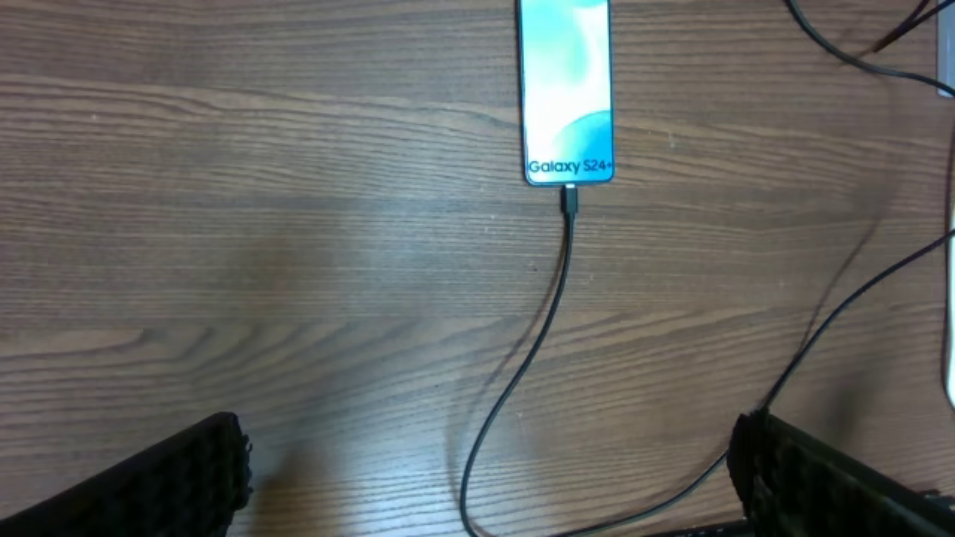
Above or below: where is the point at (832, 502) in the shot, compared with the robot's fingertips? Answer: Below
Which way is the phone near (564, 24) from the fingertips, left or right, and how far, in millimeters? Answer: Right by 66 mm
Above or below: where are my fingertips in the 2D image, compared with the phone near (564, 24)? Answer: Below
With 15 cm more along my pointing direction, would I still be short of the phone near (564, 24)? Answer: Yes
